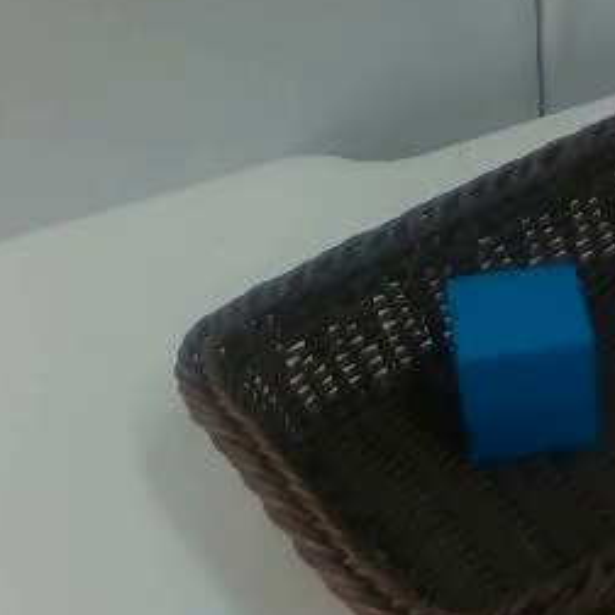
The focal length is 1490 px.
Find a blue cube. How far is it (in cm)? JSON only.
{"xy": [518, 320], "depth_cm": 53.5}
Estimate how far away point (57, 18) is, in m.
0.64
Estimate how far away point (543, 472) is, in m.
0.56
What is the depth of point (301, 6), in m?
0.67
